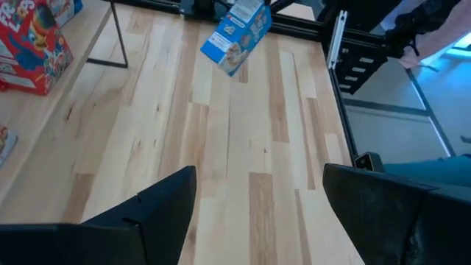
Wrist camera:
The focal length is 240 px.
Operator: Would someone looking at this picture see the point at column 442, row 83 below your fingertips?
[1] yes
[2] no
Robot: 2
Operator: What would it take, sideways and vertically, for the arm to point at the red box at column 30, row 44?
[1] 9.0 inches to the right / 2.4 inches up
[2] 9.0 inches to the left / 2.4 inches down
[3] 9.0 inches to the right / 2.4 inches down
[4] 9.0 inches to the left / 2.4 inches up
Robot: 4
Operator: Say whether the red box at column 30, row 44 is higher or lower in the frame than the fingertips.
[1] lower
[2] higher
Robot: 2
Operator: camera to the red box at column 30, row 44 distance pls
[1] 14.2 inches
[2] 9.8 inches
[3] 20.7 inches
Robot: 2
